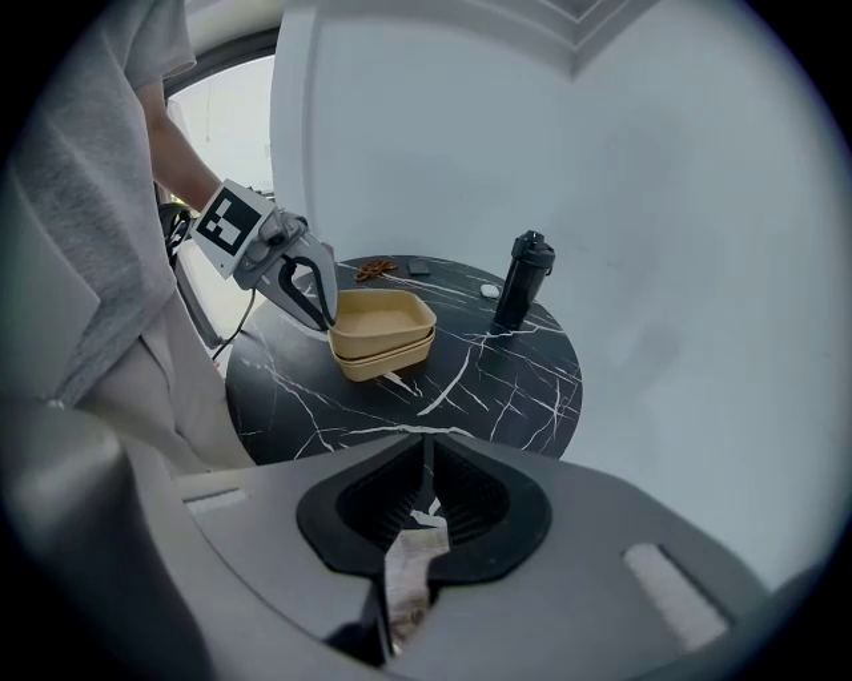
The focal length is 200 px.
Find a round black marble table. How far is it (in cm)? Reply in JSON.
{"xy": [513, 387], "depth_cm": 32.5}
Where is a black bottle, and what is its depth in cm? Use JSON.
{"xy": [521, 279], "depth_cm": 38.6}
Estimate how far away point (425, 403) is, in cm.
28.8
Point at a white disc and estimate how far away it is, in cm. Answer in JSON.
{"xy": [489, 290], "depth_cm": 55.7}
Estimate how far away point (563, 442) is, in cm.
25.0
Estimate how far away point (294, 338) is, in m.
0.360
